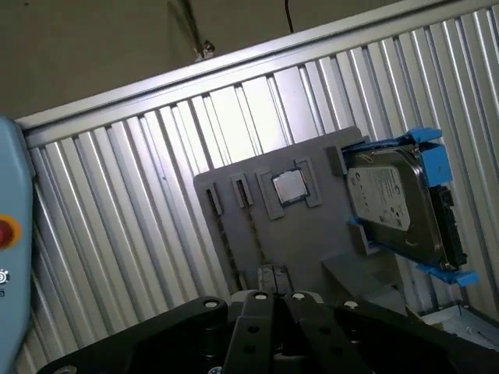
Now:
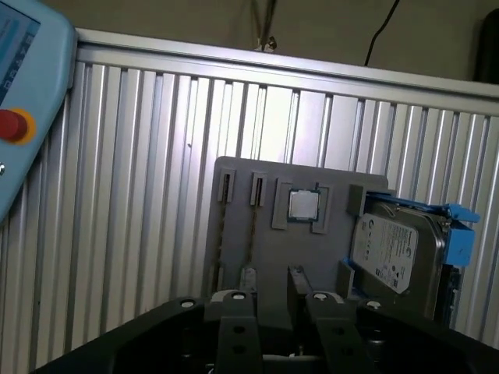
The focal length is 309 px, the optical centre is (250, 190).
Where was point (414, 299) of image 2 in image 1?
[420, 231]
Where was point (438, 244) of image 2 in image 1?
[416, 171]
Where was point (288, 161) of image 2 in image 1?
[259, 152]
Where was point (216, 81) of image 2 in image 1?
[161, 110]
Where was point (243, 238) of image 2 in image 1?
[249, 241]
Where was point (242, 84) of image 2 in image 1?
[185, 102]
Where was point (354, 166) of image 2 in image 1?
[322, 129]
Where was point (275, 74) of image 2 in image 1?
[212, 79]
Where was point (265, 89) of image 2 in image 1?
[209, 97]
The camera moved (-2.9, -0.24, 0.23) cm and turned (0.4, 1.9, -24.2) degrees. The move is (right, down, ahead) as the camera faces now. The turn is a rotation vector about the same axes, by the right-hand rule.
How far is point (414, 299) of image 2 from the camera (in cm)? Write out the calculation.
In image 1: (420, 231)
Lens distortion: small
Without the rotation = (420, 231) rotated by (-0.4, -1.9, 24.2) degrees = (376, 296)
Parallax in x = 376 − 414 = -38 px
Pixels from centre = 376 − 250 = 126 px
Depth = (focal length × move right − pixels from centre × move ahead) ÷ parallax = (309 × (-2.9) − 126 × 0.23) ÷ (-38) = (-896.1 − 28.98) ÷ (-38) = -925.08 ÷ (-38) = 24.3 cm
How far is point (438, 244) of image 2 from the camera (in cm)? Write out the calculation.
In image 1: (416, 171)
Lens distortion: small
Without the rotation = (416, 171) rotated by (-0.4, -1.9, 24.2) degrees = (396, 240)
Parallax in x = 396 − 438 = -42 px
Pixels from centre = 396 − 250 = 146 px
Depth = (focal length × move right − pixels from centre × move ahead) ÷ parallax = (309 × (-2.9) − 146 × 0.23) ÷ (-42) = (-896.1 − 33.58) ÷ (-42) = -929.68 ÷ (-42) = 22.1 cm
